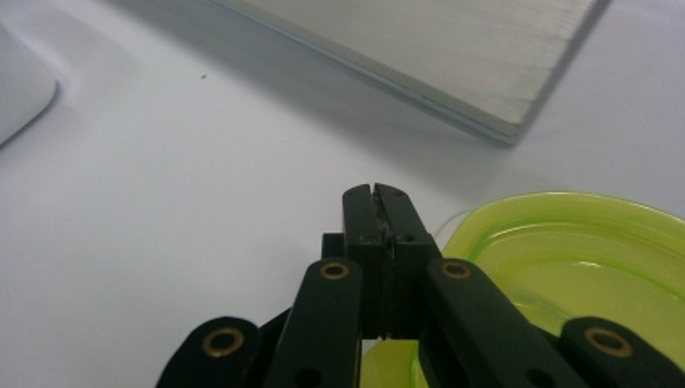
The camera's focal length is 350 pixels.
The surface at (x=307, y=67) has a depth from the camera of 21.6 centimetres.
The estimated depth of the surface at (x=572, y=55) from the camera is 20.2 centimetres.
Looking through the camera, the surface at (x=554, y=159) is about 17.4 centimetres away.
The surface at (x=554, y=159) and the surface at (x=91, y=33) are 31.6 centimetres apart.
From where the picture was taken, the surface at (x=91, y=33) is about 25.4 centimetres away.
